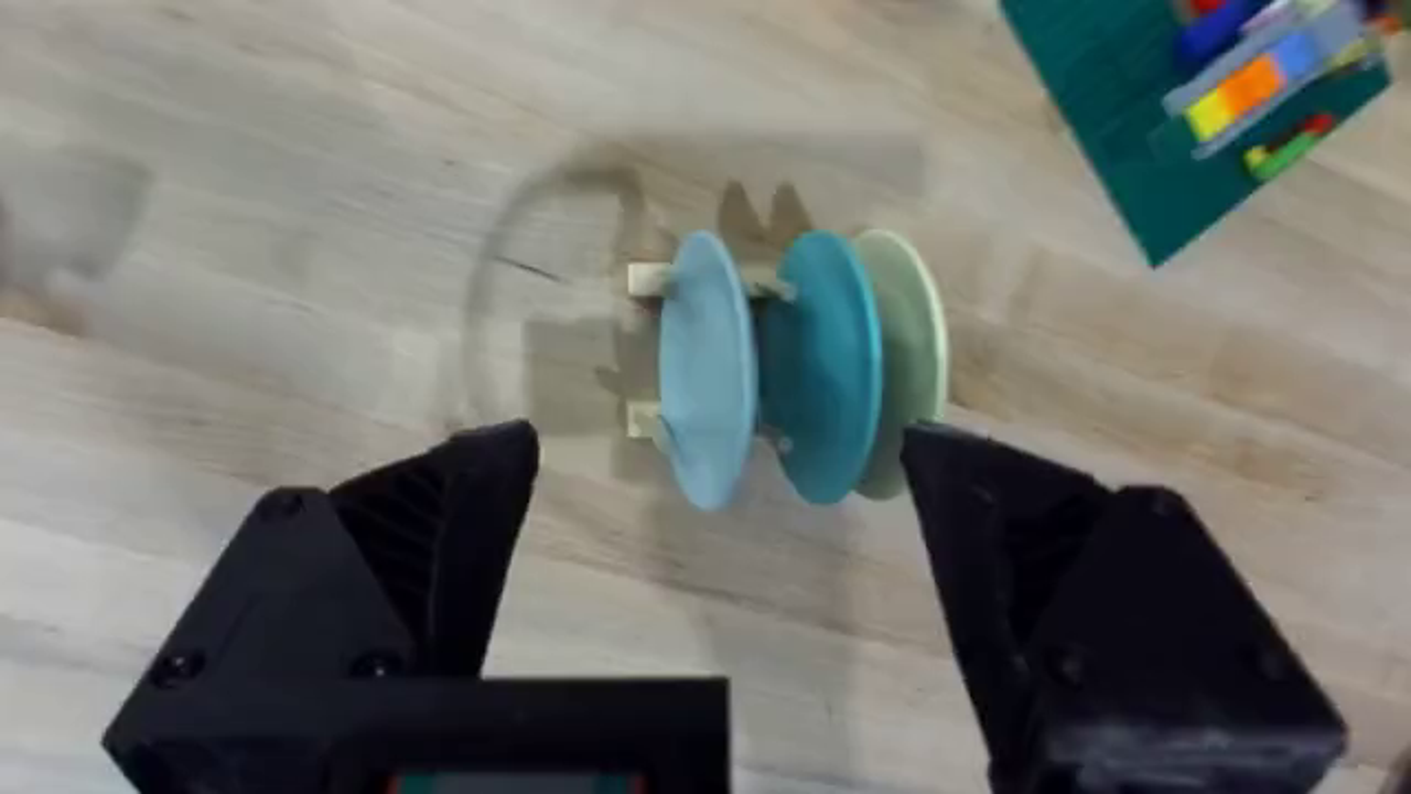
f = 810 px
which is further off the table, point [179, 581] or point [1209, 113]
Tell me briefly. It's point [1209, 113].
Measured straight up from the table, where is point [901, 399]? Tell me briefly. It's 109 mm up.
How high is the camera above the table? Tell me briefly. It's 393 mm up.
